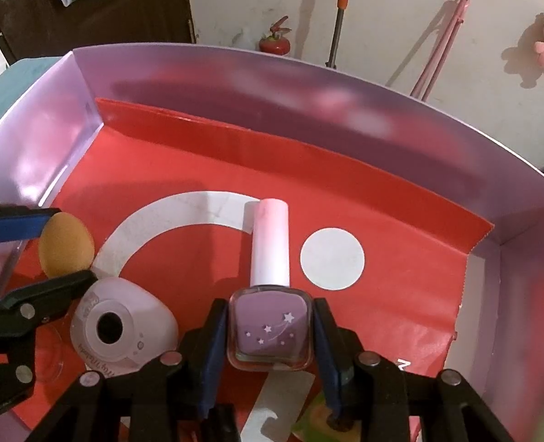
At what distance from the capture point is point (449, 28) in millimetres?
623

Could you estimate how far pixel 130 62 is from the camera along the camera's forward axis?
0.128m

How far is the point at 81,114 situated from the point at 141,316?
155mm

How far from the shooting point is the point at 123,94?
0.151 meters

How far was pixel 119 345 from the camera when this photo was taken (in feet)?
0.304

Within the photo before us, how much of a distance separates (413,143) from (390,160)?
0.052ft

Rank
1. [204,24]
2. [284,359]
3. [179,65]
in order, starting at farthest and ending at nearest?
1. [204,24]
2. [179,65]
3. [284,359]

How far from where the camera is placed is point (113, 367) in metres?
0.089

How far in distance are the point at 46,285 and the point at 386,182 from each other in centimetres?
16.6

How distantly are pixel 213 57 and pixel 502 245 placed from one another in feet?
0.655

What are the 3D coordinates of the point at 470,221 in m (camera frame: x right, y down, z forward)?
(0.102, -0.001, 0.118)

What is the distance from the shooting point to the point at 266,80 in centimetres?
11.6

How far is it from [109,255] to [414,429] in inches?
7.27

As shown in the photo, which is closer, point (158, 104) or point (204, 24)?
point (158, 104)

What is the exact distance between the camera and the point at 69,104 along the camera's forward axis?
5.61 inches

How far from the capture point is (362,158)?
0.433 ft

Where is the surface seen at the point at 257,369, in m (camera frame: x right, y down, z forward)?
(-0.006, 0.058, 0.100)

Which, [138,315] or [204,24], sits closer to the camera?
[138,315]

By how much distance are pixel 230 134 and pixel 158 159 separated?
0.173 ft

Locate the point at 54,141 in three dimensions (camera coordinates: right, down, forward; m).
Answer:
(-0.147, -0.056, 0.142)

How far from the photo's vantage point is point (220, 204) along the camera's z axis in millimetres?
148

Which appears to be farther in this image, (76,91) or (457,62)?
(457,62)

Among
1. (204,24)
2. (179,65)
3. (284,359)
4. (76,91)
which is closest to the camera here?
(284,359)
